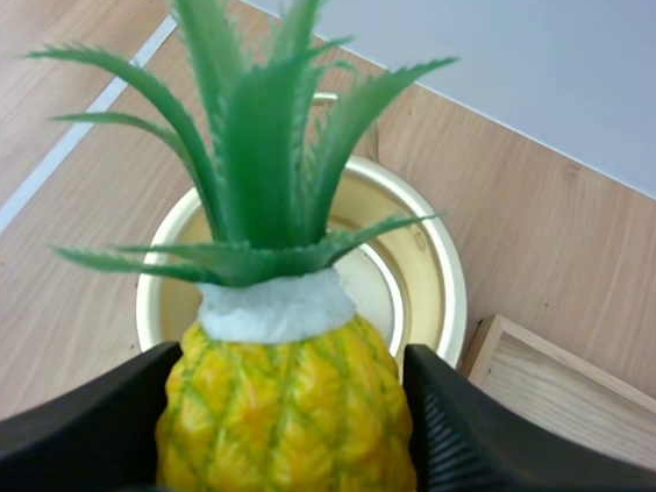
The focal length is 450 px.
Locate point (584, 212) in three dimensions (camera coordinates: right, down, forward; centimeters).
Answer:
(20.8, -2.7, 35.7)

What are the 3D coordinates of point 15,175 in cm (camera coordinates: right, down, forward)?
(-24.4, -5.6, 36.1)

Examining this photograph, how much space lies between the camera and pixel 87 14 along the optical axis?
42.5cm

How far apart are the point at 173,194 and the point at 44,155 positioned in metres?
0.112

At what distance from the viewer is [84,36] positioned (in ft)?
1.362

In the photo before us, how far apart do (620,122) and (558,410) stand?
7.83 inches

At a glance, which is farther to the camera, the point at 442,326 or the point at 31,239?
the point at 31,239

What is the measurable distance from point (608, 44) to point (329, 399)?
0.281 m

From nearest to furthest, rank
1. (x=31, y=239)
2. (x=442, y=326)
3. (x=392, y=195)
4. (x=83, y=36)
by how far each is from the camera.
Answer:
(x=442, y=326)
(x=392, y=195)
(x=31, y=239)
(x=83, y=36)

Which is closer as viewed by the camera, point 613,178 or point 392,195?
point 392,195

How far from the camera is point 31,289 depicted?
12.88 inches

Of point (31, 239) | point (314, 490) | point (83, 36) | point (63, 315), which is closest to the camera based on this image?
point (314, 490)

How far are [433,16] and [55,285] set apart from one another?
32.4cm

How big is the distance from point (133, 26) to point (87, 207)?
0.188m

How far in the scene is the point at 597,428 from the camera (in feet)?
0.946

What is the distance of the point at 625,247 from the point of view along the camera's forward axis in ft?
1.137

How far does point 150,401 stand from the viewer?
103mm

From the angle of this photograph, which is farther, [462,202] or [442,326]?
[462,202]

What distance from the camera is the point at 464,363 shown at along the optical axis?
1.004ft

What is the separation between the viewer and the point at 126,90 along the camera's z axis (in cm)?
39.4

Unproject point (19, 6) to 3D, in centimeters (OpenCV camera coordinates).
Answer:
(-28.8, -22.4, 42.7)

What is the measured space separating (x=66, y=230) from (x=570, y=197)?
39.6cm

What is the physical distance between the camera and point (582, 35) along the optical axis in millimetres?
261
